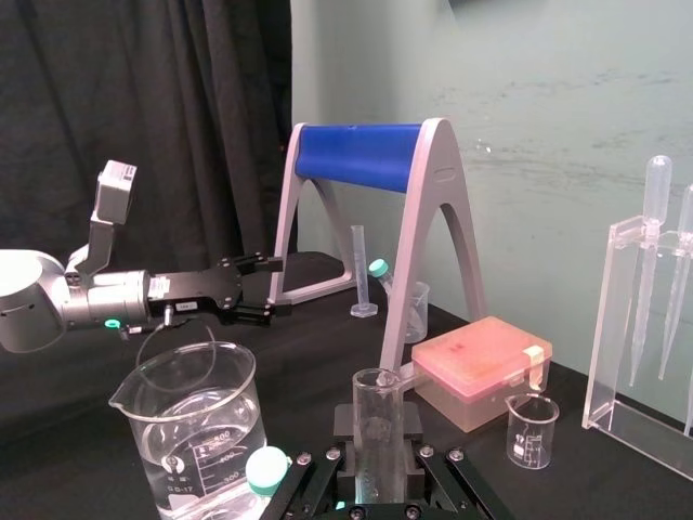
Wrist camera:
depth at the test tube at pixel 378,404 - 5.8 in
depth at pixel 619,249 - 12.9 in
depth at pixel 304,467 - 5.6 in
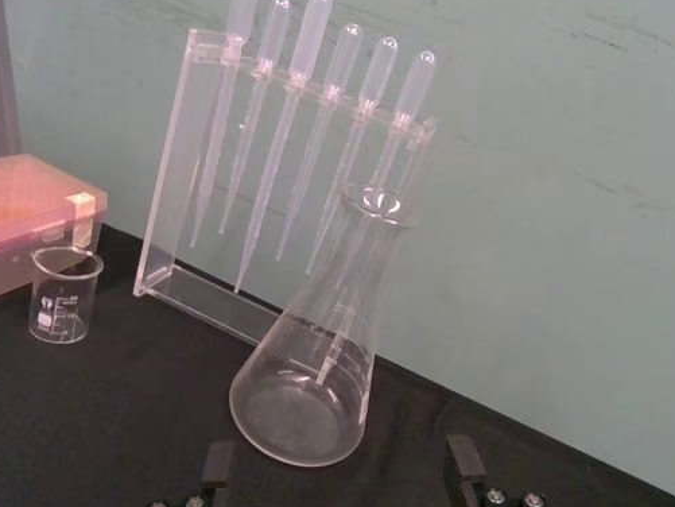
depth at pixel 399,414 - 14.5 in
depth at pixel 197,166 - 15.3 in
depth at pixel 513,352 - 25.8 in
